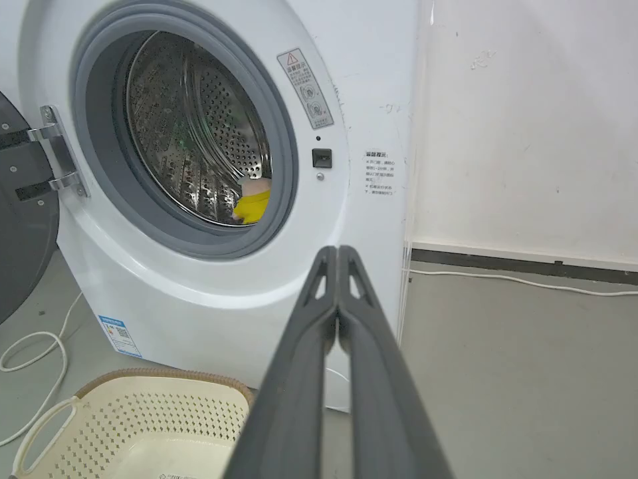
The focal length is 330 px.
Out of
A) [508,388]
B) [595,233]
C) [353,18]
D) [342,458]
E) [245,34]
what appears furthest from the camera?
[595,233]

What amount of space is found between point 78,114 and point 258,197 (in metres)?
0.299

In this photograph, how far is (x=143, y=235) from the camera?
0.555 m

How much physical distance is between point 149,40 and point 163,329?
1.580 ft

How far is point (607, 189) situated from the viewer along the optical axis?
0.731 m

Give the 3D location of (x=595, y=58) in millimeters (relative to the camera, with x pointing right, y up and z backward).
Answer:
(556, 364, -641)

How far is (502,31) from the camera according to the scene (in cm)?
67.3

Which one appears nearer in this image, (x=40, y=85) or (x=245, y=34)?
(x=245, y=34)

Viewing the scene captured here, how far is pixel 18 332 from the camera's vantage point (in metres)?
0.875

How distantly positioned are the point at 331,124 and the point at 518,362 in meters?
0.649

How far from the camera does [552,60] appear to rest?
665mm

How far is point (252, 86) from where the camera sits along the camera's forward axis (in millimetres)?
374

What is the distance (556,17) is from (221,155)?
71.6 cm

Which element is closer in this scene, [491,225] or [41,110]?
[41,110]

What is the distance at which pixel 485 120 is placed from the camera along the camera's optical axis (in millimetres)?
753

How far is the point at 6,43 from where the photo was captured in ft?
1.495

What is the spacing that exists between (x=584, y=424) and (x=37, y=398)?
111.1 centimetres

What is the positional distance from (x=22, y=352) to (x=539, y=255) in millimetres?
1358

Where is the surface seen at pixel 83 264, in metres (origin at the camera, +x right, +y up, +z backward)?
(-0.439, -0.046, -0.617)

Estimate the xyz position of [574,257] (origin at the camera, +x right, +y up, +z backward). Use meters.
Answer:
(0.665, -0.045, -0.814)

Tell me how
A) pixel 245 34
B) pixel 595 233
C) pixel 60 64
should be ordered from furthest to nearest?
pixel 595 233
pixel 60 64
pixel 245 34

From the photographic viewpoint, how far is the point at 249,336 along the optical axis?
559 millimetres

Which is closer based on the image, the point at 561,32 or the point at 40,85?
the point at 40,85
